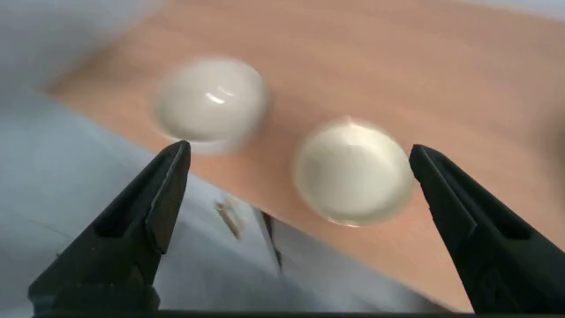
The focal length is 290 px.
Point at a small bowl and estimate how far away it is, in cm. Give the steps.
Location: (351, 171)
Edges: (312, 133), (393, 214)
Size in pixels = sqrt((393 - 312)^2 + (214 - 133)^2) = 115 px
Real size: about 14.8 cm
Depth = focal length * real size / size in pixels = 290 * 14.8 / 115 = 37.3 cm
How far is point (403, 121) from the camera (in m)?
0.418
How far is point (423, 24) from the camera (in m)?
0.525
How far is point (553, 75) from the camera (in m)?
0.443
